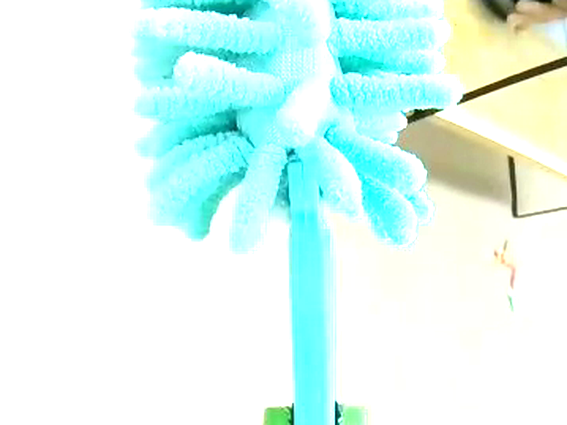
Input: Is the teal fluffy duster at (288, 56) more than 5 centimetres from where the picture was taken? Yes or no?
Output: yes
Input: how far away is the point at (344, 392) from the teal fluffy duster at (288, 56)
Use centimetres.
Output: It comes to 52.9 centimetres.
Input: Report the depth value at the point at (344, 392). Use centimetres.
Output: Depth: 58.7 centimetres.
